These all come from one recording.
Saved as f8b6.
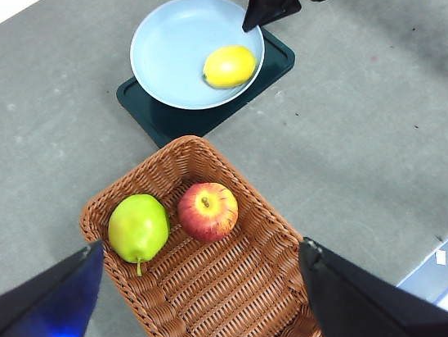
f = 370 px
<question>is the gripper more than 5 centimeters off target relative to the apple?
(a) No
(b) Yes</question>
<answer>b</answer>
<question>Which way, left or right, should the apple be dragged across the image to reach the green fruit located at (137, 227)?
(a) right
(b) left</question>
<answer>b</answer>
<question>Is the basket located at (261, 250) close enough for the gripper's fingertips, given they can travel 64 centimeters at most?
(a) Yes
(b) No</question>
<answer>a</answer>
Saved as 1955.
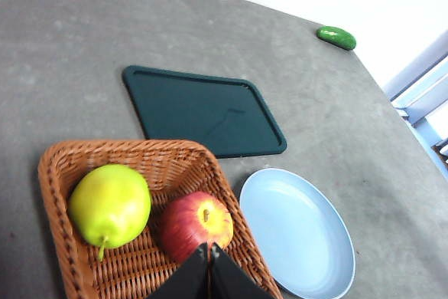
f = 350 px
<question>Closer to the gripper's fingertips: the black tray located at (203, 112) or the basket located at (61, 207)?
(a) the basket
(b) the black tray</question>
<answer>a</answer>
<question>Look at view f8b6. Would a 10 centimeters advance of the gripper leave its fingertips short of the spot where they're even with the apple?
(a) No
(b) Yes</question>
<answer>b</answer>
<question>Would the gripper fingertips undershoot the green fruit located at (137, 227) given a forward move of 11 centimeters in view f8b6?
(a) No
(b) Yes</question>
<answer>b</answer>
